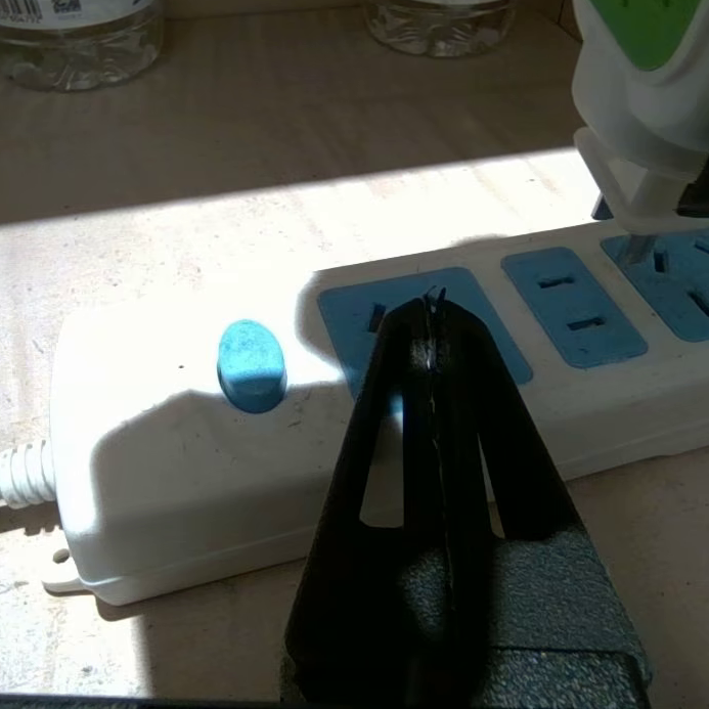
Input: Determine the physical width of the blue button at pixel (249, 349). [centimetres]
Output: Somewhere near 1.1 centimetres.
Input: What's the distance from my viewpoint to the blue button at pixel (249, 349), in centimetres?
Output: It's about 11.2 centimetres away.
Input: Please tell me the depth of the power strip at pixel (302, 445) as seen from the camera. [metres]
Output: Its depth is about 0.106 metres.
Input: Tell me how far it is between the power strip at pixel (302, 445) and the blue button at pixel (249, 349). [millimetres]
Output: Straight line: 19 millimetres.
